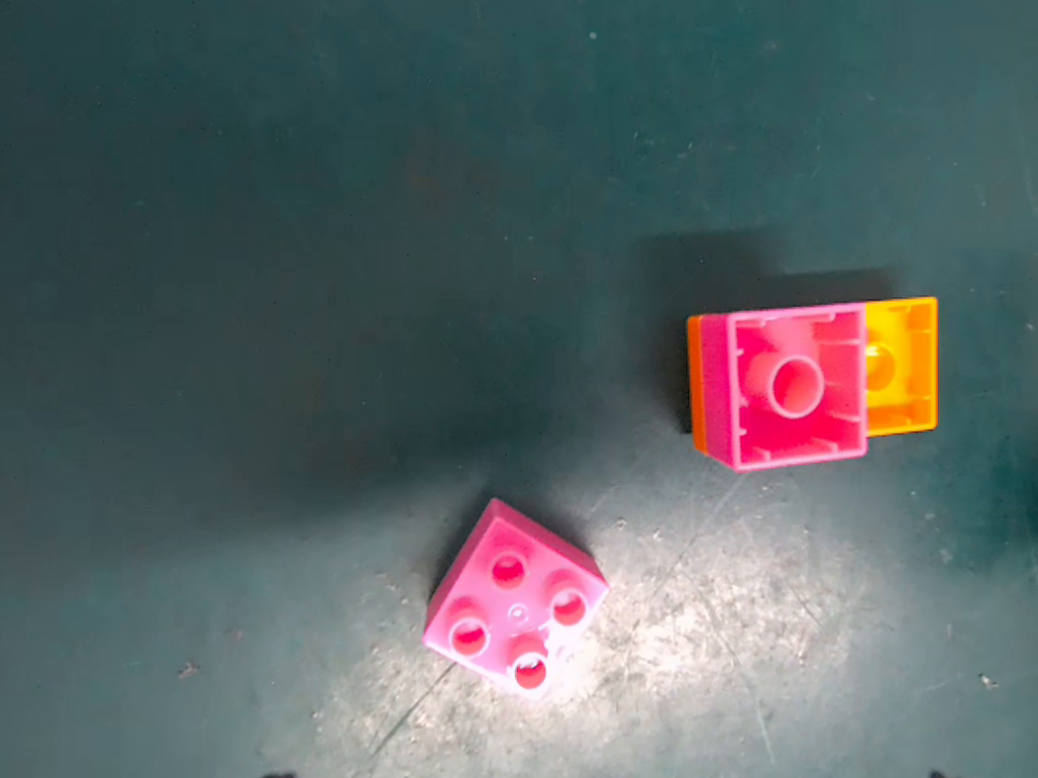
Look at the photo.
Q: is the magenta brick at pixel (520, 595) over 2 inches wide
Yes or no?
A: No.
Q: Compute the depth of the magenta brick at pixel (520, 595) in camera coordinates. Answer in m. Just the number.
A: 0.148
